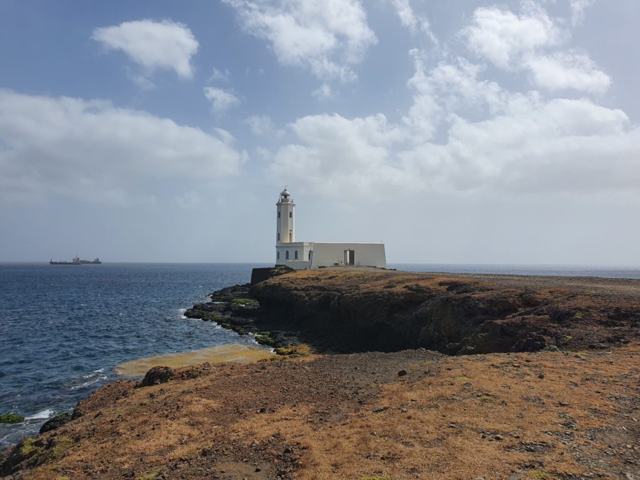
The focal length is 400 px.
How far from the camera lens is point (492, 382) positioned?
420 inches

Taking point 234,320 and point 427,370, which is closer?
point 427,370

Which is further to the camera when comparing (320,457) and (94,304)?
(94,304)

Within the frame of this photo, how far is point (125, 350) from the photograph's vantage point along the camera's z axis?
2898 cm

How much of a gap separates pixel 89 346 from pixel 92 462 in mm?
24269

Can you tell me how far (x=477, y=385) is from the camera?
416 inches

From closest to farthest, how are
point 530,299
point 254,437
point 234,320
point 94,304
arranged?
point 254,437 < point 530,299 < point 234,320 < point 94,304

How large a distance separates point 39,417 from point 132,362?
8161mm

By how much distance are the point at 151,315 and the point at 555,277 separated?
40080mm

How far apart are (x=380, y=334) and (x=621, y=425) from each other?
61.6 ft

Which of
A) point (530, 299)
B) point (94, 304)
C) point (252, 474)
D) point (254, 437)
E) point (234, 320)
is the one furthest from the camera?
point (94, 304)

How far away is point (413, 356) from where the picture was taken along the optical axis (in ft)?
56.2

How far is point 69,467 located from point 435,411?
8490 millimetres

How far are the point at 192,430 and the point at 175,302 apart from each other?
51739 millimetres

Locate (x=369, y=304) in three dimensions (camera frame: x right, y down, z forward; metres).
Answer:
(3.30, 4.30, 27.08)

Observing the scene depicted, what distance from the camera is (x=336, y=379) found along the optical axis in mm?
13656

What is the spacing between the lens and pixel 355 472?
7.11 metres

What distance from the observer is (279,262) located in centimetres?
6244

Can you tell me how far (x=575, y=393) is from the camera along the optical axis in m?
9.48

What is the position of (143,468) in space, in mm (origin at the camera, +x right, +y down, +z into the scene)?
(-3788, 4902, 8648)

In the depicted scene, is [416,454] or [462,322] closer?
[416,454]

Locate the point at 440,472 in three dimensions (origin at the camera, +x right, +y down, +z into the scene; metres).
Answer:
(2.01, 3.88, 6.73)

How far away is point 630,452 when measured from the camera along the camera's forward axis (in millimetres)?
6844
